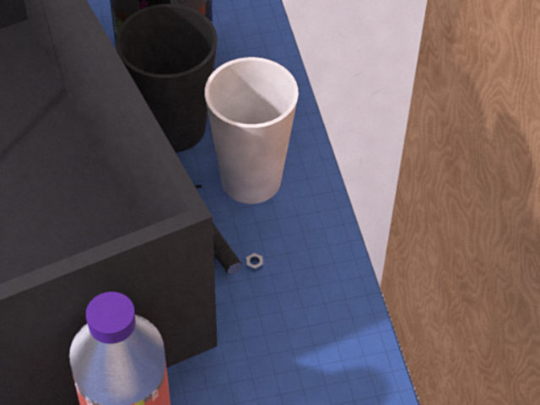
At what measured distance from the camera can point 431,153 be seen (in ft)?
4.909

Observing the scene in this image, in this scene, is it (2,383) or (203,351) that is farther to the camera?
(203,351)

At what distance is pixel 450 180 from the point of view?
4.717ft

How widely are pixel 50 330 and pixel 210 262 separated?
0.384ft

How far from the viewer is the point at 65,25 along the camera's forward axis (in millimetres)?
970

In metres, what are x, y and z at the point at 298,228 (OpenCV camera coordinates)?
(0.023, 0.021, 1.002)

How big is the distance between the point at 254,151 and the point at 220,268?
0.101 meters

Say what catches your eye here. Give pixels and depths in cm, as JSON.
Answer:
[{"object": "battery", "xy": [224, 253], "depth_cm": 96.9}, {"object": "bottle", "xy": [118, 356], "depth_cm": 77.0}]

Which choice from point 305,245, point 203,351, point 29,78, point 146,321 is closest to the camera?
point 146,321

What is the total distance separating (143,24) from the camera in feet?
3.291

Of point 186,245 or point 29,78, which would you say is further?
point 29,78

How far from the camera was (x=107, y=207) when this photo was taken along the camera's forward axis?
1.007m

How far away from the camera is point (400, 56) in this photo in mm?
2188

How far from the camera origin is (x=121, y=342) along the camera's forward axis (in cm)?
76.7

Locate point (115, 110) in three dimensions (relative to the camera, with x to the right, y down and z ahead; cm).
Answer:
(-11.5, -6.8, 91.0)

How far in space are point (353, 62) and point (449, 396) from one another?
2.495ft

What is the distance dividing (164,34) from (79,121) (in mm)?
113

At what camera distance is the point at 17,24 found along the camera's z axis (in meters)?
1.129
